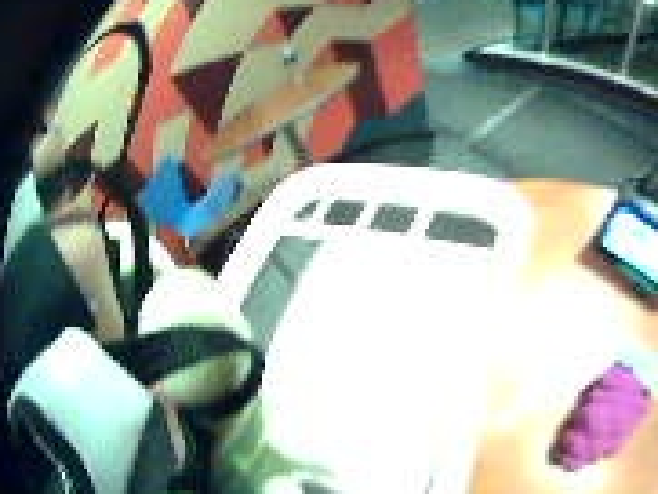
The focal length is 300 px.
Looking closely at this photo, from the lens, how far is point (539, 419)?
209 millimetres

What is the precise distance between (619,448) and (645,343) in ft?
0.444

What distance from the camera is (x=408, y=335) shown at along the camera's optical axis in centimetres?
31.0

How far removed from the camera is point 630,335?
0.647 feet

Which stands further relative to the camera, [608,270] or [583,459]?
[608,270]

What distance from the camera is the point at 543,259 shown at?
1.022ft

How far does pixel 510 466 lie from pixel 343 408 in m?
0.188

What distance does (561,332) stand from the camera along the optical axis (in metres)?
0.248

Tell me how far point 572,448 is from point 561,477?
0.040m

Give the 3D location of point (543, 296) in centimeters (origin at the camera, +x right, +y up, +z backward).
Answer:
(25.0, -5.5, -28.4)

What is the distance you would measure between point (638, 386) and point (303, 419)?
1.223 ft

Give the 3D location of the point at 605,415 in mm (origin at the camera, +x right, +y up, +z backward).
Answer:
(236, -156, -153)

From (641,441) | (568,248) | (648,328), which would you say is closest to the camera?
(641,441)

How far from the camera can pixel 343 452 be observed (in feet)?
0.870

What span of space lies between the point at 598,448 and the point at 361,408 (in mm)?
249

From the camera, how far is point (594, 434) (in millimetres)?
152

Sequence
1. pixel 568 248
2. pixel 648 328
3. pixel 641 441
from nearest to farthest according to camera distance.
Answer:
pixel 641 441 < pixel 648 328 < pixel 568 248

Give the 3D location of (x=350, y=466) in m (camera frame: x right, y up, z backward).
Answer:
(0.000, -0.217, -0.253)

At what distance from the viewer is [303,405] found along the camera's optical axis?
1.040 ft

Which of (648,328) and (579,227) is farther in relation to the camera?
(579,227)

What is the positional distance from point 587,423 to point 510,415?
0.083 meters

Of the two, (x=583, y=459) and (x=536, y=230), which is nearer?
(x=583, y=459)

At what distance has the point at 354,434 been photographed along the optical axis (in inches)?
10.71
